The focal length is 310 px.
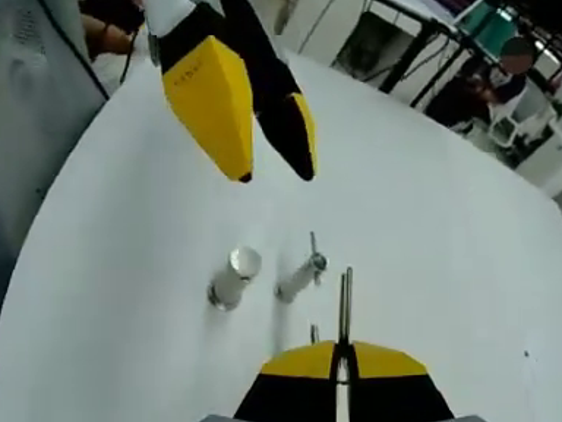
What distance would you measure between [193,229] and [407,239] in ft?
0.78

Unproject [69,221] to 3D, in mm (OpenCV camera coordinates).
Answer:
(-172, 9, 207)

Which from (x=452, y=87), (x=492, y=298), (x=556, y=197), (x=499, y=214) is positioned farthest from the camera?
(x=556, y=197)

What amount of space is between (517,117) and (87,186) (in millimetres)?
2734

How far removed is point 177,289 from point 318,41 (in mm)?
1988

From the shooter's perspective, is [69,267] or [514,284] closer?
[69,267]

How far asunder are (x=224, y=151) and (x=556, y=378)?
1.919ft

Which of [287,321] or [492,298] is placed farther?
[492,298]

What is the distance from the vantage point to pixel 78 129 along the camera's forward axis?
25.4 centimetres

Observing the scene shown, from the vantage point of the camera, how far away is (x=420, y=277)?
313mm

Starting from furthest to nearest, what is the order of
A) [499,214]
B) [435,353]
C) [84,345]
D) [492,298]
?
[499,214], [492,298], [435,353], [84,345]

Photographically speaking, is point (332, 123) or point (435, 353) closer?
point (435, 353)

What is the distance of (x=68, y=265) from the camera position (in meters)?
0.19

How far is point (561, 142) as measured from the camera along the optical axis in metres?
2.17

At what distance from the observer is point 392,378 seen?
0.253ft

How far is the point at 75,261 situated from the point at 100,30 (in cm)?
68.4

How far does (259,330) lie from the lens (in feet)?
0.73

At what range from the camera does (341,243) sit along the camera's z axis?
30.0cm

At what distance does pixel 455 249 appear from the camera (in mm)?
365

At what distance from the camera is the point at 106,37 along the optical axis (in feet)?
1.96

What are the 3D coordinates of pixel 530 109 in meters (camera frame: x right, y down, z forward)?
(2.108, -0.891, 1.915)

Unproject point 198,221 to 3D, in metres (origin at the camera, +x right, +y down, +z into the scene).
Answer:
(-0.070, 0.009, 0.255)

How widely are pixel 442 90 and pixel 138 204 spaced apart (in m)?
2.34
